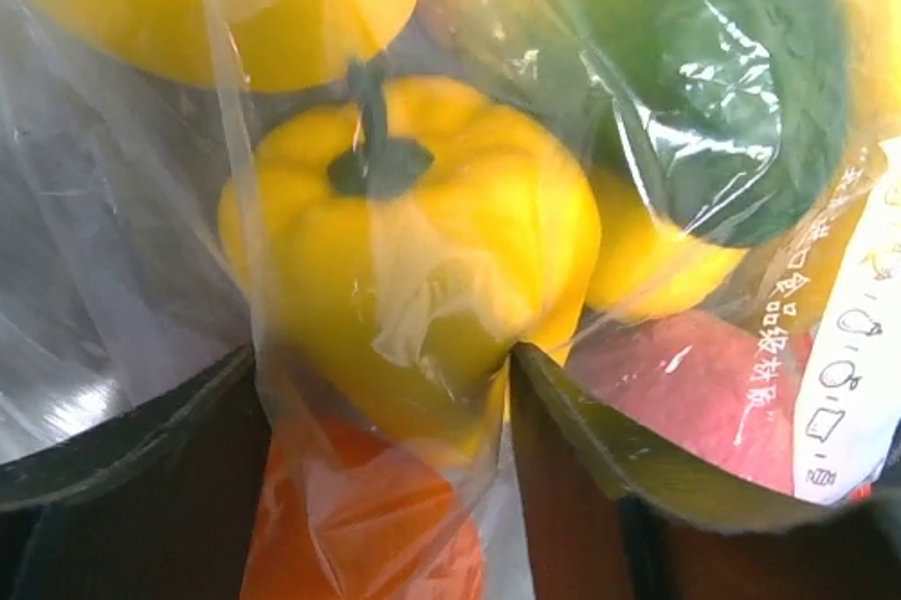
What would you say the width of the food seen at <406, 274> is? Around 2.9 in.
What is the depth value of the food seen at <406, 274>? Around 5.0 in.
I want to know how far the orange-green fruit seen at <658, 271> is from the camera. Around 6.3 in.
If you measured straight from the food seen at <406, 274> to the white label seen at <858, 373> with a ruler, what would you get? Around 4.8 in.
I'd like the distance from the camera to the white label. Around 6.7 in.
